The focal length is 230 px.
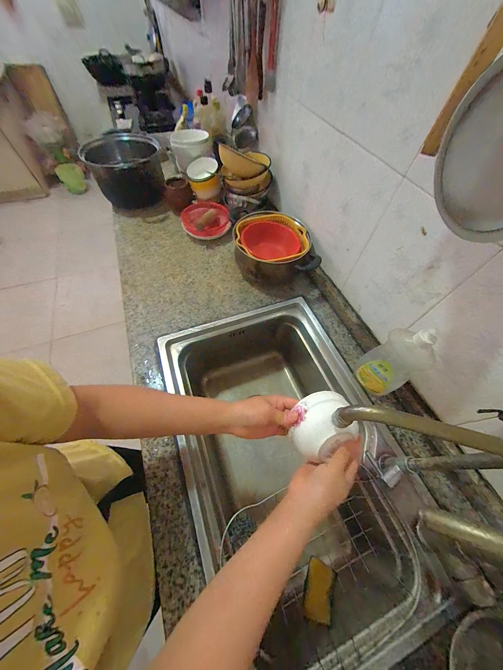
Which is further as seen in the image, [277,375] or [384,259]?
[277,375]

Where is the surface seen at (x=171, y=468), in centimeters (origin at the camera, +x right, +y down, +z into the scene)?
(-16.4, 27.4, 46.3)

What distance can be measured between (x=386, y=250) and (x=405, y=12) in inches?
12.76

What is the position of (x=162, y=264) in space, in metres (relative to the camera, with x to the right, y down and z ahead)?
(-0.311, -0.247, 0.786)

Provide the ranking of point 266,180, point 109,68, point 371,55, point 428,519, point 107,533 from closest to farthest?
point 428,519
point 107,533
point 371,55
point 266,180
point 109,68

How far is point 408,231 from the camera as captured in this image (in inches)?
16.63

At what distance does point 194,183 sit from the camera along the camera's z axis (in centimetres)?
87.6

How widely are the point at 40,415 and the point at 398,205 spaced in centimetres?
62.8

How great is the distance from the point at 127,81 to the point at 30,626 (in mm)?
2821

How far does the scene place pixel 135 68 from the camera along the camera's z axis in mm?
1584

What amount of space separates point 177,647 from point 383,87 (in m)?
0.792

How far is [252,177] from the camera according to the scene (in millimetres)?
756

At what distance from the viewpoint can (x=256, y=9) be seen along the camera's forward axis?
600 millimetres

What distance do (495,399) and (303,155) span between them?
732 mm

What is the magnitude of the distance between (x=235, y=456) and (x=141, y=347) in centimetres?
42.9

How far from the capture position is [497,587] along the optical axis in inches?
12.92

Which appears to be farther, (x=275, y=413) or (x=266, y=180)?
(x=266, y=180)

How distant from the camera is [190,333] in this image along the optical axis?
0.631 metres

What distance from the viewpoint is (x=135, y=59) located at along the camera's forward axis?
5.001ft

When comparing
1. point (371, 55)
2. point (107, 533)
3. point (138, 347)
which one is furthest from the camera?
point (138, 347)

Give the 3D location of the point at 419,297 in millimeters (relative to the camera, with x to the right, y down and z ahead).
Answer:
(330, -74, 444)

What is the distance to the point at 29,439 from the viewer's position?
0.747 feet

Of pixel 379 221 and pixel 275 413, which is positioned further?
pixel 379 221
